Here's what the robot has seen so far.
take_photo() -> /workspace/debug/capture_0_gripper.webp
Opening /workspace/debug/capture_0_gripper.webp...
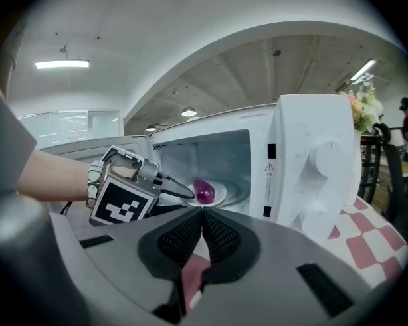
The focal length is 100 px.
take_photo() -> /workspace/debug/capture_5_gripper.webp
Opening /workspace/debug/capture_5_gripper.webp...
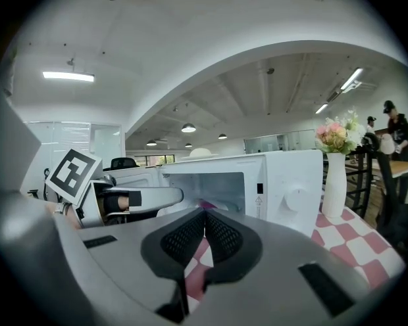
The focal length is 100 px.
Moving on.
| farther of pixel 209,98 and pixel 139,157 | pixel 139,157 |
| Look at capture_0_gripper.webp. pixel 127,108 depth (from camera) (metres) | 2.19 |
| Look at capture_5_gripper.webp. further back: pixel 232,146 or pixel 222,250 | pixel 232,146 |
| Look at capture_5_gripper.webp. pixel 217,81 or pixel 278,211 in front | pixel 278,211 |
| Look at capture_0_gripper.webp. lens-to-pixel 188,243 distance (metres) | 0.08 |
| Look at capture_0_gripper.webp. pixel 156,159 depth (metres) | 0.31 |
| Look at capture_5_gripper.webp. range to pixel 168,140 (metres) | 5.28 |
